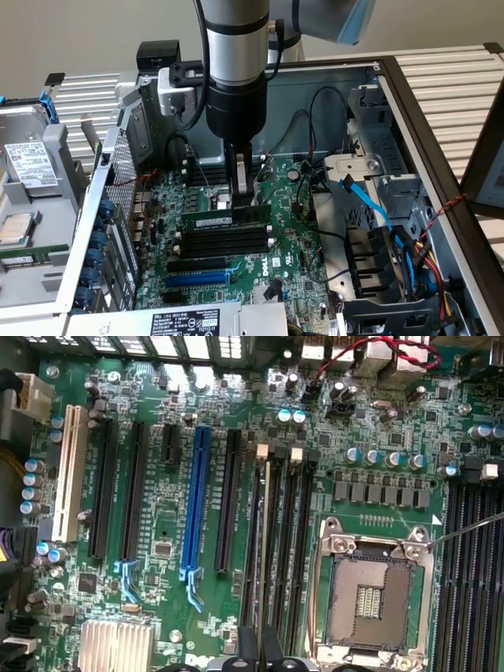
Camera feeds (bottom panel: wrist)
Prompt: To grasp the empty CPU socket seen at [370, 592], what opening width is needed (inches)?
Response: 2 inches

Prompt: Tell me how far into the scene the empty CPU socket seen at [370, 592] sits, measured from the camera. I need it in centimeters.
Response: 22 centimeters

